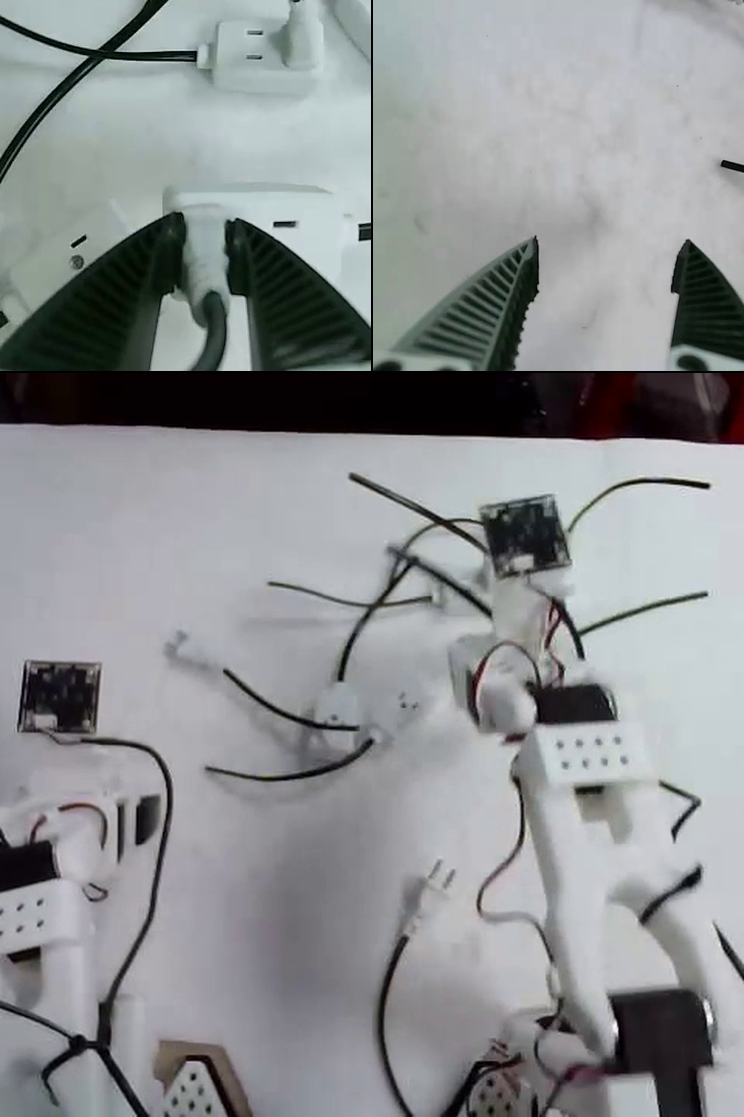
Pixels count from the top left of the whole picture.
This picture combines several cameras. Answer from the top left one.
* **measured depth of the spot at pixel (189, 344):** 0.210 meters
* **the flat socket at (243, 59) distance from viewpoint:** 0.218 meters
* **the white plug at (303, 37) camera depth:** 0.202 meters
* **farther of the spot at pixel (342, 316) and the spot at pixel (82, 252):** the spot at pixel (82, 252)
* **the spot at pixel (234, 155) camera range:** 0.228 meters
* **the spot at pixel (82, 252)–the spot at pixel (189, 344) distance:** 0.058 meters
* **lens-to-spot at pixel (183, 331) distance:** 0.211 meters
